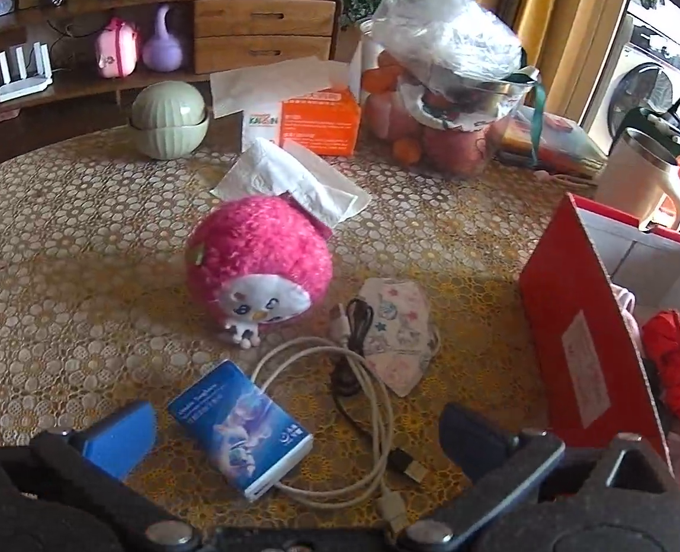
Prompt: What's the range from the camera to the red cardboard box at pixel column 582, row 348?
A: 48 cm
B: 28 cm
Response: B

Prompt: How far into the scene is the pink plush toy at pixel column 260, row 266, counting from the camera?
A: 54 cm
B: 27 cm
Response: B

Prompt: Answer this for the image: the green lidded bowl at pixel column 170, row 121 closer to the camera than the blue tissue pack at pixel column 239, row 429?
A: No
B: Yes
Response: A

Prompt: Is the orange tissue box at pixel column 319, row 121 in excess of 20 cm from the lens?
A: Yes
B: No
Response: A

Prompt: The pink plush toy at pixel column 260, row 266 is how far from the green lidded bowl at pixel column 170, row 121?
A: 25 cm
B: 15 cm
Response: A

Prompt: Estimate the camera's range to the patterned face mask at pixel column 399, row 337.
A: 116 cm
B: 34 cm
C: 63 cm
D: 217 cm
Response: B

